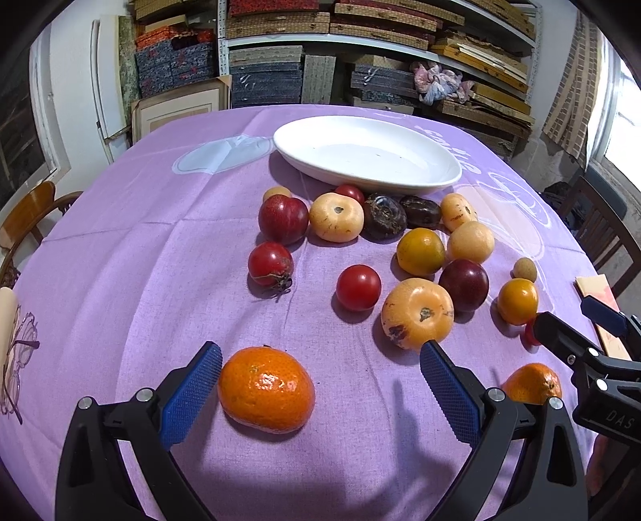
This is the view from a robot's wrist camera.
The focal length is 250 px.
In a camera frame with z pointing forward, is the z-offset from the tangerine seen at <265, 389> to the small red tomato seen at <359, 283> positive or negative? Return JSON.
Answer:
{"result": "positive"}
Pulled directly away from the camera, would the tangerine seen at <265, 389> lead the way ahead of the small red tomato seen at <359, 283>? Return JSON.
Answer:
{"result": "no"}
Which of the tangerine seen at <265, 389> or the small red tomato seen at <359, 283> sits with a smaller gap to the image's lower border? Return JSON.
Answer:
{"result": "the tangerine"}
